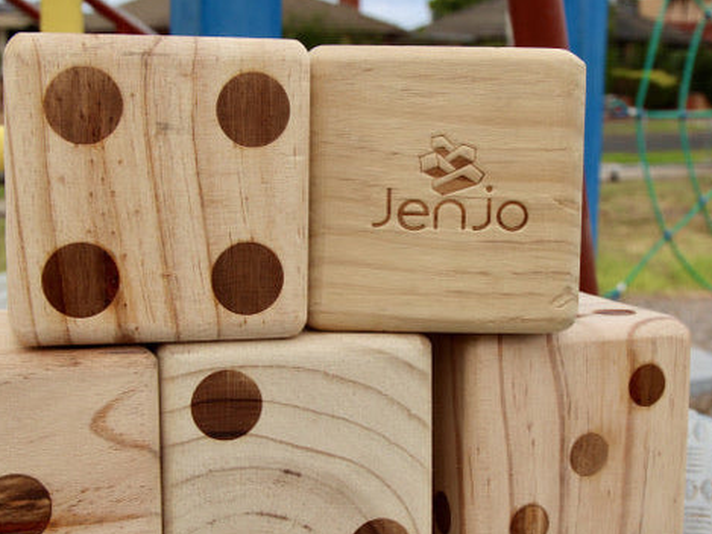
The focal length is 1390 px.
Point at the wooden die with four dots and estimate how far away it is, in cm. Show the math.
Position in the image: (155, 187)
Opposite edges: (108, 343), (201, 40)
Size in the image = sqrt((201 - 108)**2 + (343 - 40)**2) = 317 px
Real size ~ 8.9 cm
Distance = focal length * real size / size in the image = 1390 * 8.9 / 317 = 39.0 cm
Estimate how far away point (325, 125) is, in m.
0.401
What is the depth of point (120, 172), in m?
0.386
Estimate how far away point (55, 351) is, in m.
0.391
